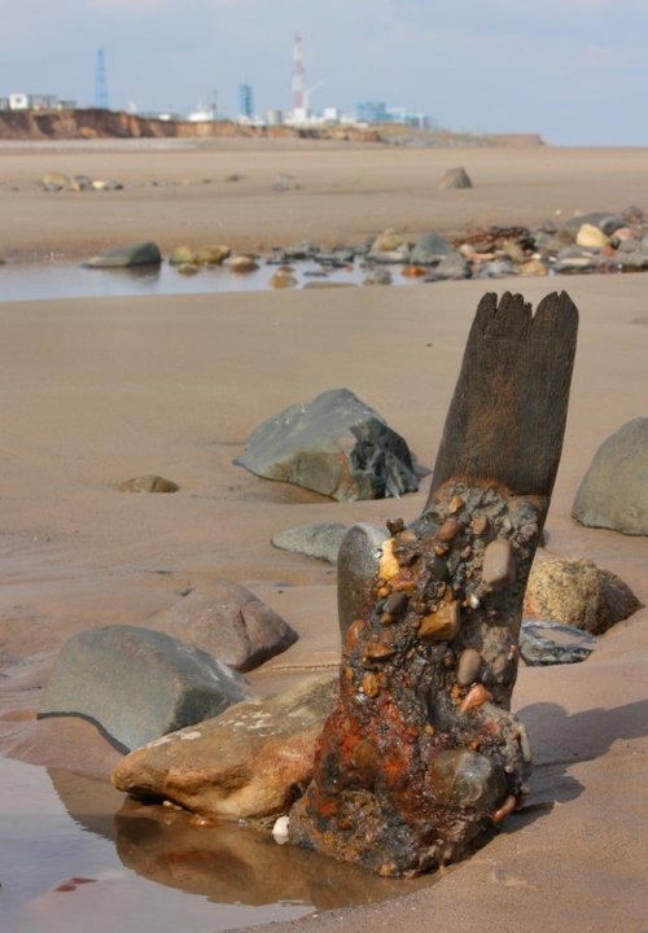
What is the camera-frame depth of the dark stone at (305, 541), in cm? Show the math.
Opposite edges: (271, 539), (337, 559)
Physical span parallel to the image plane ≈ 27.3 cm
Span in pixels = √((337 − 271)² + (559 − 539)²) = 69 px
Focal length ≈ 1500 px
Depth = focal length × physical span / span in pixels = 1500 × 27.3 / 69 = 593.5 cm
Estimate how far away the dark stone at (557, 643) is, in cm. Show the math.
Opposite edges: (519, 642), (595, 646)
Physical span parallel to the image plane ≈ 23.6 cm
Span in pixels = √((595 − 519)² + (646 − 642)²) = 76 px
Depth = focal length × physical span / span in pixels = 1500 × 23.6 / 76 = 465.8 cm
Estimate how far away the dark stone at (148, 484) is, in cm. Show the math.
Opposite edges: (116, 486), (179, 486)
Physical span parallel to the image plane ≈ 29.2 cm
Span in pixels = 179 − 116 = 63 px
Depth = focal length × physical span / span in pixels = 1500 × 29.2 / 63 = 695.2 cm
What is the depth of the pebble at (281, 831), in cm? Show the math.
Opposite edges: (281, 815), (280, 844)
Physical span parallel to the image plane ≈ 6.8 cm
Span in pixels = √((281 − 280)² + (844 − 815)²) = 29 px
Depth = focal length × physical span / span in pixels = 1500 × 6.8 / 29 = 351.7 cm
